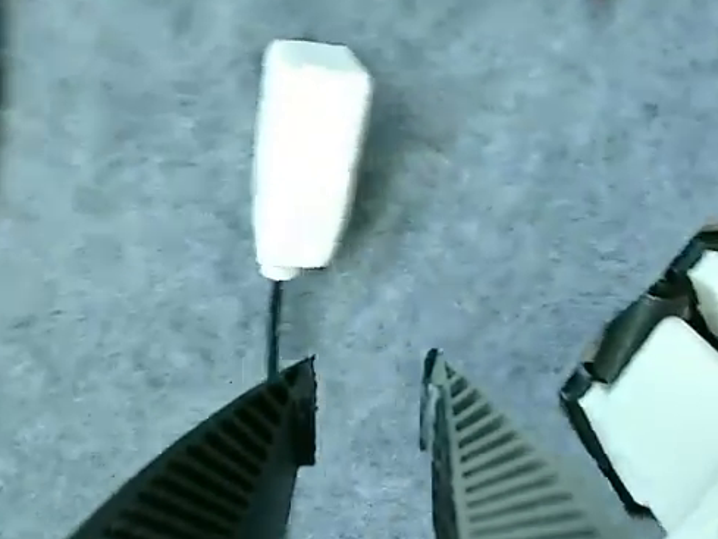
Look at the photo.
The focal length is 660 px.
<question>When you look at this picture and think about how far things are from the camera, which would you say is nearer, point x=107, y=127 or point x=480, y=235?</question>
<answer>point x=107, y=127</answer>
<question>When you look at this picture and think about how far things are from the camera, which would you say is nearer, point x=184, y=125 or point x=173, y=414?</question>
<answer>point x=184, y=125</answer>
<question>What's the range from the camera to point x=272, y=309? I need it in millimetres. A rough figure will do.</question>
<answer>approx. 197 millimetres</answer>
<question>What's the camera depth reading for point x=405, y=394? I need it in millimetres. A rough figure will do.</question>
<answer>approx. 218 millimetres</answer>
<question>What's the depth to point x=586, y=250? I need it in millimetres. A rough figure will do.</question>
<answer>approx. 202 millimetres</answer>
